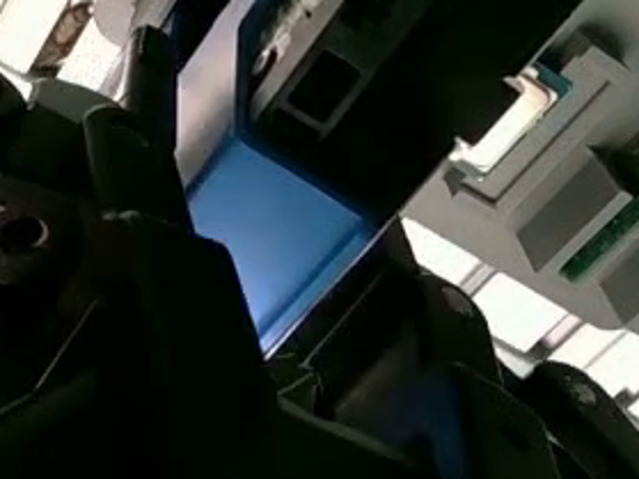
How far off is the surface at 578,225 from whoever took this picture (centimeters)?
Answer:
About 27.6 cm.
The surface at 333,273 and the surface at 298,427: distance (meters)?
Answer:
About 0.039 m.
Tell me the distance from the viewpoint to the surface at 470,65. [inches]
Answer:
About 4.2 in.
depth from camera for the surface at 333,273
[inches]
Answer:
About 4.8 in.
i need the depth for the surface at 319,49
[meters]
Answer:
About 0.107 m.
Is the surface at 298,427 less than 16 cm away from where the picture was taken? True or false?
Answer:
True.
